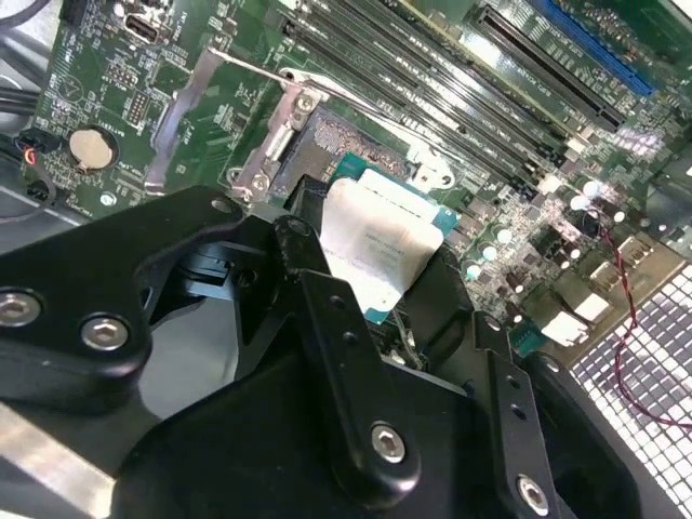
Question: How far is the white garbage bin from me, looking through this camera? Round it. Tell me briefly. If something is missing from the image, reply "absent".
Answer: absent

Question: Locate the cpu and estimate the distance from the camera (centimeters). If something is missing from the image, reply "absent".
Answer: (381, 251), 15 centimetres

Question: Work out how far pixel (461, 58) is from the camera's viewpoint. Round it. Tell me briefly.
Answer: Roughly 20 centimetres from the viewpoint.

